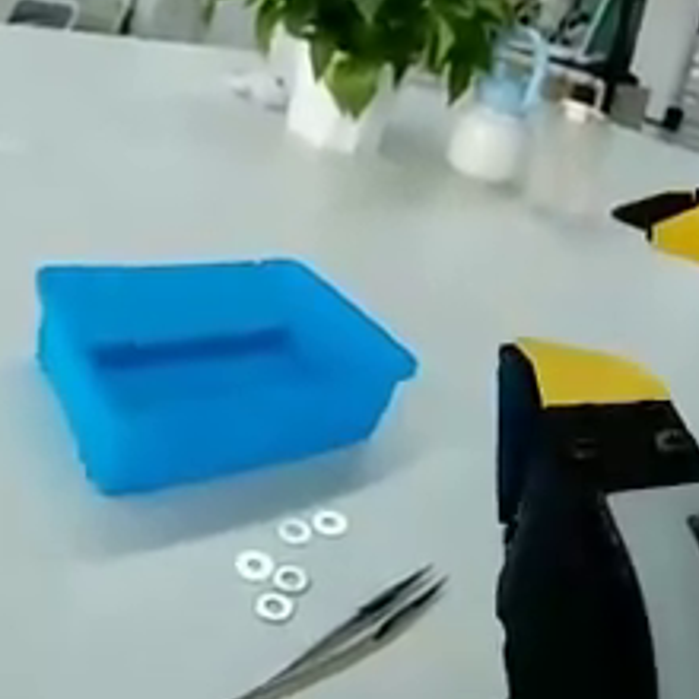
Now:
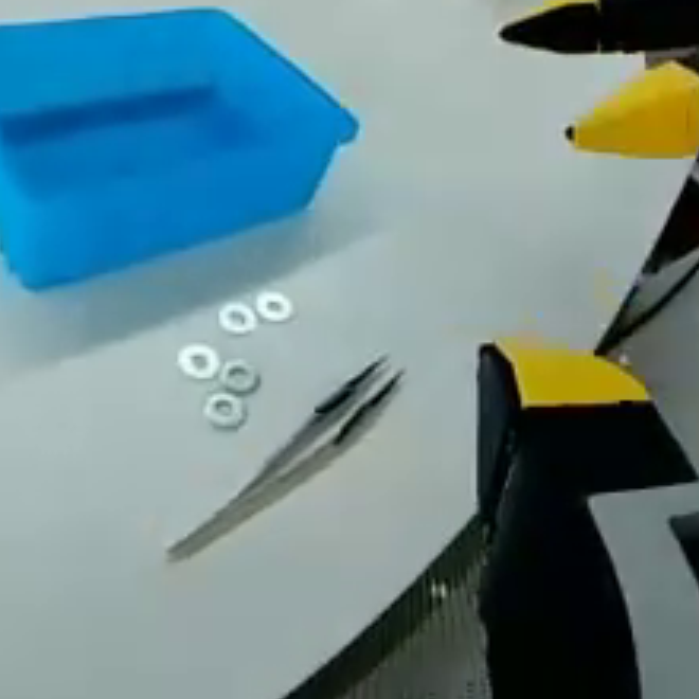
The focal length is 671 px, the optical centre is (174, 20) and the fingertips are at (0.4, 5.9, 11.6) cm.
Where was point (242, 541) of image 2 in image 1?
out of view
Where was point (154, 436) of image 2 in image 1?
[206, 626]
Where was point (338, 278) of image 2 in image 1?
[391, 499]
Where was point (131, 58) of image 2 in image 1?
[214, 303]
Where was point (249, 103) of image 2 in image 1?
[318, 345]
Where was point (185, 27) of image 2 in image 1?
[264, 275]
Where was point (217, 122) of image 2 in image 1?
[288, 360]
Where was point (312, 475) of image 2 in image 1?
[352, 664]
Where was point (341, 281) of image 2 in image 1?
[394, 502]
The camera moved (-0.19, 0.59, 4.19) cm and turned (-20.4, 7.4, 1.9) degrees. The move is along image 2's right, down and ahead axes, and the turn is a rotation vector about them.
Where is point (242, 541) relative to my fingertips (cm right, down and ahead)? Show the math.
Same point in image 1: out of view, so can't triangulate
Estimated depth ≈ 16.7 cm
Right of the camera ≈ 2.2 cm
Down from the camera ≈ 16.7 cm
Offset = (right, down, depth) - fingertips = (2.2, 16.7, 16.7) - (0.4, 5.9, 11.6) = (1.8, 10.8, 5.1) cm
If I closed now, would that point be between the fingertips? no
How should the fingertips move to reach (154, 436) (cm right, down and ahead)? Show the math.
Same point in image 1: (206, 626)
Lens distortion: too large to triangulate
Estimated depth ≈ 20.0 cm
Right of the camera ≈ -0.7 cm
Down from the camera ≈ 14.4 cm
Offset = (right, down, depth) - fingertips = (-0.7, 14.4, 20.0) - (0.4, 5.9, 11.6) = (-1.1, 8.5, 8.4) cm
If I closed now, would that point be between the fingertips? no
